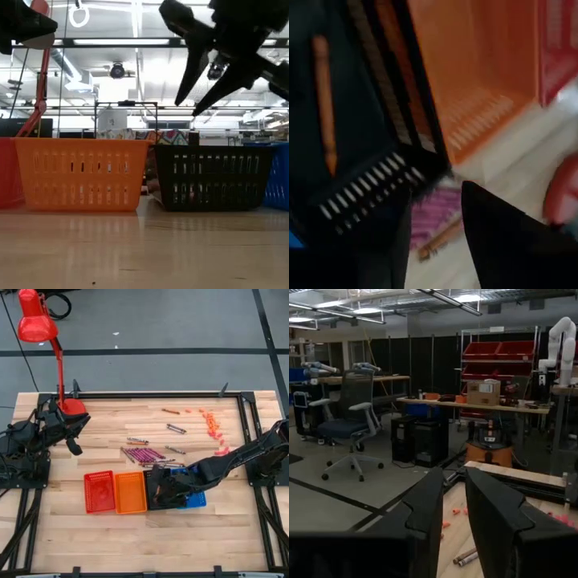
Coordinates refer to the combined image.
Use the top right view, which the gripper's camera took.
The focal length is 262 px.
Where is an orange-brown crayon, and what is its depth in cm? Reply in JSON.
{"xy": [324, 104], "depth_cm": 17.0}
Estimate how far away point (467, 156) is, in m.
0.191
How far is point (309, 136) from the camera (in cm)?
17.4
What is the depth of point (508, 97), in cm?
22.8
